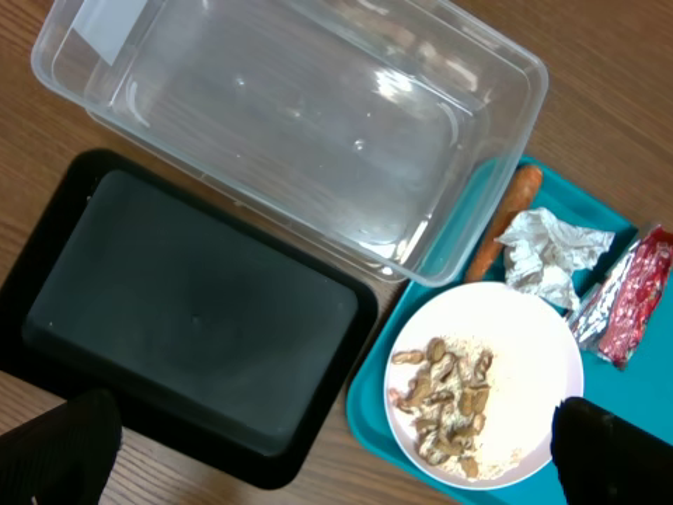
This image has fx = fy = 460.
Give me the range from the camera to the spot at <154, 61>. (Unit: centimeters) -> 39 cm
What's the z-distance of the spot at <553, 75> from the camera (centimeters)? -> 44 cm
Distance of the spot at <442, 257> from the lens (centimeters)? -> 38 cm
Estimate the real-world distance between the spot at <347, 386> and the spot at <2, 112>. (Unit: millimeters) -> 373 mm
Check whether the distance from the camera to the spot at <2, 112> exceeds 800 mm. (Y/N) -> N
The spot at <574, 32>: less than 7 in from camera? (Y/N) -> N
